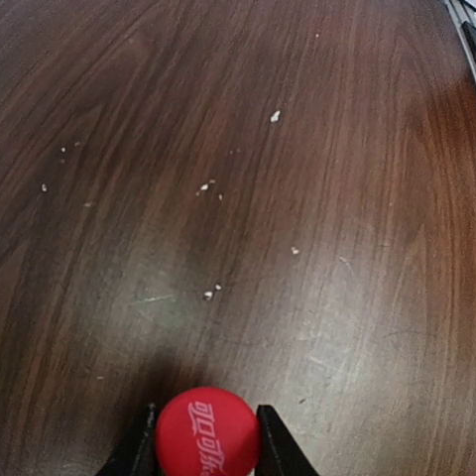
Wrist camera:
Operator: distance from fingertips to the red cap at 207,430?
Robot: 1.9 cm
